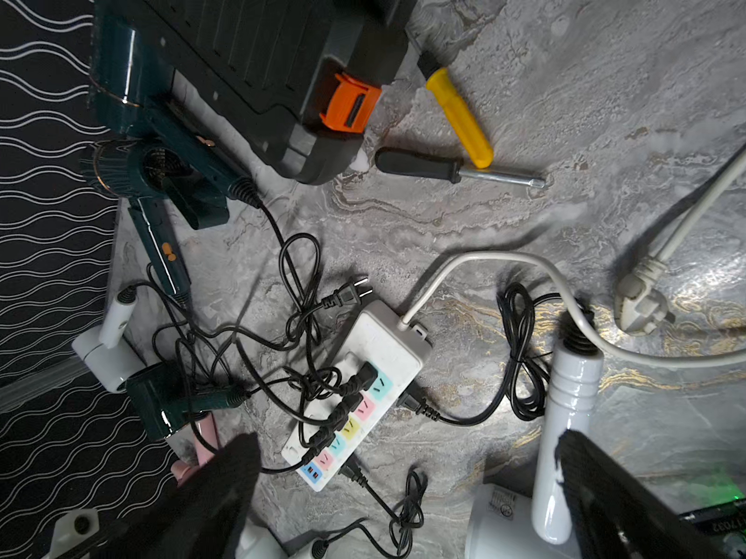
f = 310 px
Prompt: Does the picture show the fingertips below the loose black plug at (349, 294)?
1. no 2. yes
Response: 2

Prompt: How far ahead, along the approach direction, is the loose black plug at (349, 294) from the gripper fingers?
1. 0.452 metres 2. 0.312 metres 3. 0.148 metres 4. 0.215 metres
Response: 4

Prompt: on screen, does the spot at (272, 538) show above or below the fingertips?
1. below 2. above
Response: 1

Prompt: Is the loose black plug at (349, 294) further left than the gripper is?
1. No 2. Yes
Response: 2

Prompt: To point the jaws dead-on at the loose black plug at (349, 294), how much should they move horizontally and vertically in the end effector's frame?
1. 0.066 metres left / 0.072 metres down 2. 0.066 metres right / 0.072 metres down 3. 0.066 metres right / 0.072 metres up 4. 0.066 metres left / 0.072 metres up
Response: 1

